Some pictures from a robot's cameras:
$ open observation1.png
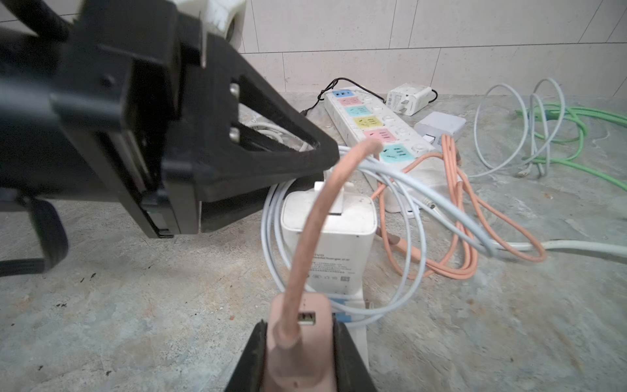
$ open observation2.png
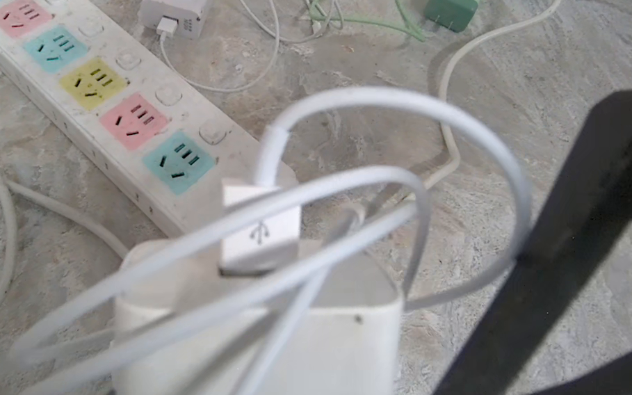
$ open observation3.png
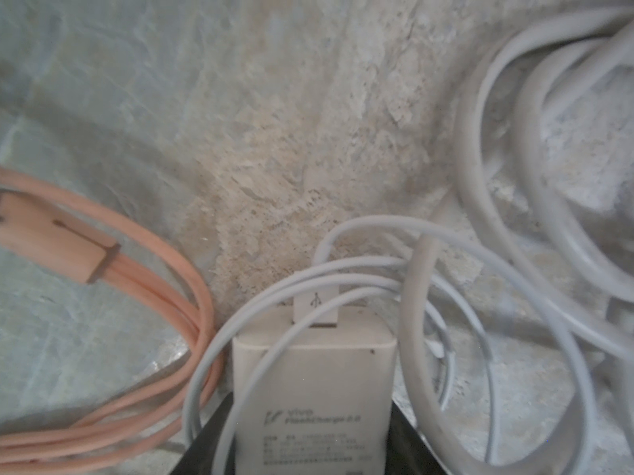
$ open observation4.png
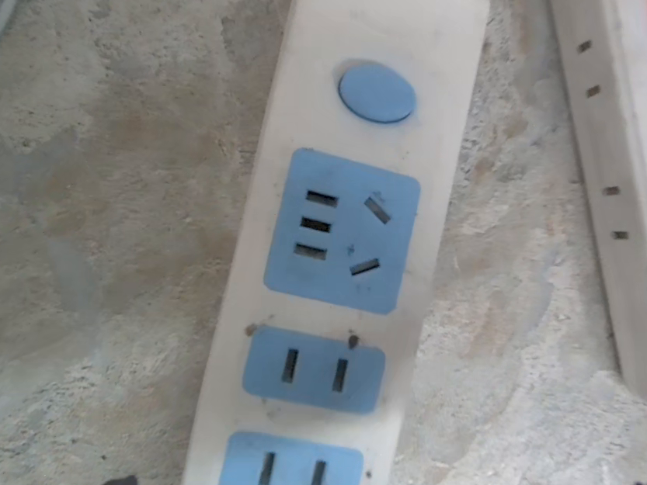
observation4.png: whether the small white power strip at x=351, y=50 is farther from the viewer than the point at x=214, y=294 No
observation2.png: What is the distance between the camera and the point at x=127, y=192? About 29.0 cm
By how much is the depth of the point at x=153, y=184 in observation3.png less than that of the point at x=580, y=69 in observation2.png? 39.4 cm
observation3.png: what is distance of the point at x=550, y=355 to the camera About 10.6 cm
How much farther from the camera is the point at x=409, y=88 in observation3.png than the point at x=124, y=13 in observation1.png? 2.4 cm
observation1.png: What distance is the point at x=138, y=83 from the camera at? About 6.2 cm
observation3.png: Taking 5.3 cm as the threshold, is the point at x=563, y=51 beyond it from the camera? Yes
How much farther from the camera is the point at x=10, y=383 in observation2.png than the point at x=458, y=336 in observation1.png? 8.6 cm
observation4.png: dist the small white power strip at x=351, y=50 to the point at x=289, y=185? About 3.7 cm
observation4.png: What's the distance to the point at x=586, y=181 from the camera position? About 16.4 cm
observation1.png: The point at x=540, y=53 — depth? About 40.4 cm
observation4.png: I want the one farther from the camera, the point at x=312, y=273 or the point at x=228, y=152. The point at x=228, y=152
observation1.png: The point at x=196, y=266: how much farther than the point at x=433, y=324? About 4.8 cm
